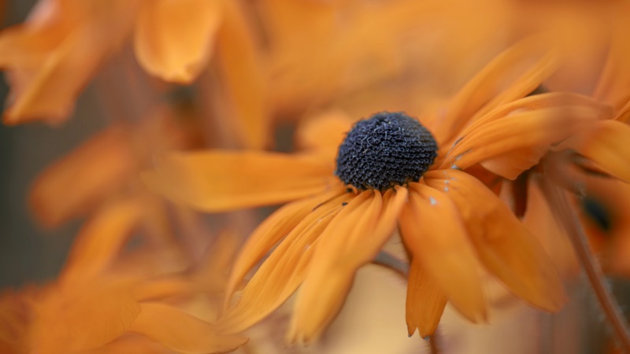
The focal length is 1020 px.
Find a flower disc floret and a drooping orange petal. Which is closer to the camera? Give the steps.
Flower disc floret: at (385, 152), depth ≈ 15.2 cm
Drooping orange petal: at (239, 178), depth ≈ 17.3 cm
Depths: 15.2 < 17.3
Closer to the camera: flower disc floret
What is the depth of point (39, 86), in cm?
18.4
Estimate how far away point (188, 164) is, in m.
0.175
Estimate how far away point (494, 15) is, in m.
0.223
